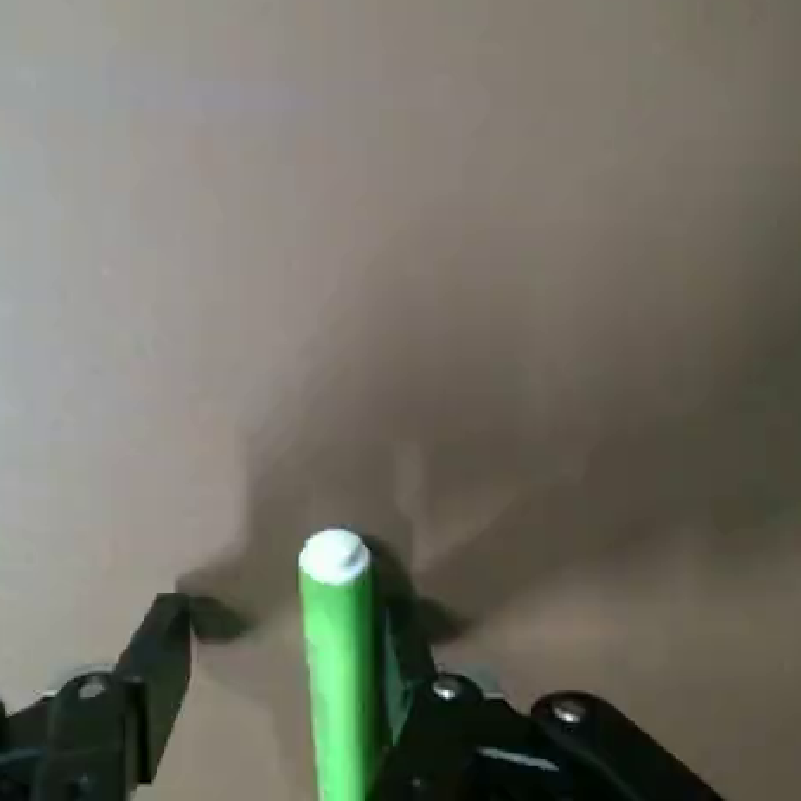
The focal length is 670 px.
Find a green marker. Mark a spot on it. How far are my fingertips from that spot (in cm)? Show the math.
Where the fingertips would meet: pixel (289, 623), depth ≈ 15.6 cm
Green marker: pixel (336, 566), depth ≈ 13.8 cm
Ahead = object depth - fingertip depth = 13.8 - 15.6 = -1.8 cm
Right of the fingertips ≈ 1.1 cm
Down from the fingertips ≈ -1.8 cm
Straight-line distance = √(ahead² + right² + down²) = √((-1.8)² + 1.1² + (-1.8)²) = 2.8 cm
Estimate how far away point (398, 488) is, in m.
0.144
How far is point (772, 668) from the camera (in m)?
0.159
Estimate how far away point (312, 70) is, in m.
0.117
